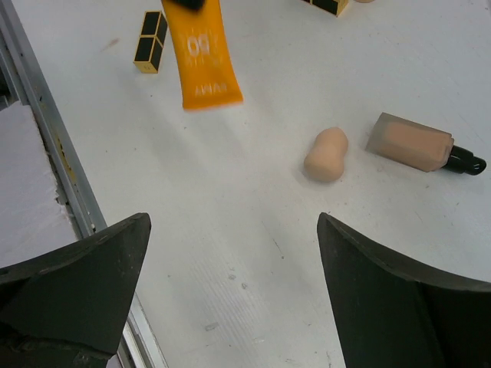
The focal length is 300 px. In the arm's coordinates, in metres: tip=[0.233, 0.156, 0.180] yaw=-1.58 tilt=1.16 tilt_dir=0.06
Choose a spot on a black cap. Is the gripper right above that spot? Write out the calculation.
Black cap: at (462, 161)
Going straight down, the gripper lands at: (264, 248)
Gap right in the image: about 0.184 m
Gap up in the image: about 0.075 m
Image right, in the arm's axes = (cos(yaw), sin(yaw)) = (cos(-1.58), sin(-1.58)) = (-0.009, -1.000)
Image up, in the arm's axes = (-sin(yaw), cos(yaw)) = (1.000, -0.009)
Move = gap right * image right + gap up * image up = 0.184 * (-0.009, -1.000) + 0.075 * (1.000, -0.009) = (0.073, -0.185) m
New position = tip + move = (0.233, 0.156) + (0.073, -0.185) = (0.306, -0.029) m
Distance to move = sqrt(0.073^2 + (-0.185)^2) = 0.199 m
Lined up (within 0.02 m)? 0.199 >= 0.02, so no
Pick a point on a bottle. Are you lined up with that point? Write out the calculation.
Bottle: at (418, 146)
Going straight down, the gripper lands at: (264, 248)
Gap right in the image: about 0.146 m
Gap up in the image: about 0.089 m
Image right, in the arm's axes = (cos(yaw), sin(yaw)) = (cos(-1.58), sin(-1.58)) = (-0.009, -1.000)
Image up, in the arm's axes = (-sin(yaw), cos(yaw)) = (1.000, -0.009)
Move = gap right * image right + gap up * image up = 0.146 * (-0.009, -1.000) + 0.089 * (1.000, -0.009) = (0.088, -0.147) m
New position = tip + move = (0.233, 0.156) + (0.088, -0.147) = (0.321, 0.009) m
Distance to move = sqrt(0.088^2 + (-0.147)^2) = 0.171 m
Lined up (within 0.02 m)? 0.171 >= 0.02, so no
